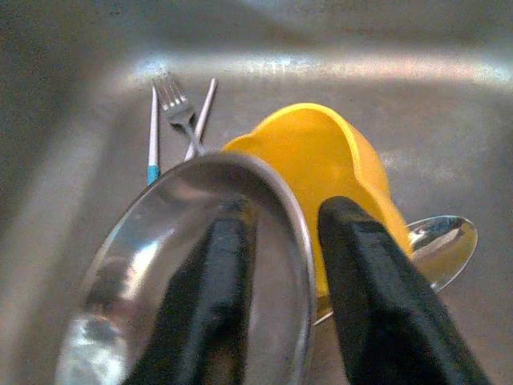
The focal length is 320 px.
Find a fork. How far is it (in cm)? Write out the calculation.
Location: (179, 110)
Edge pixels: (168, 120), (193, 110)
Apparent span = √((193 - 168)² + (120 - 110)²) = 27 px
Actual span ≈ 2.2 cm
Depth = focal length × actual span / apparent span = 320 × 2.2 / 27 = 26.1 cm
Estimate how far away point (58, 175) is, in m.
0.24
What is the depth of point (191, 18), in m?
0.24
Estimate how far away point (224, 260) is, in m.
0.07
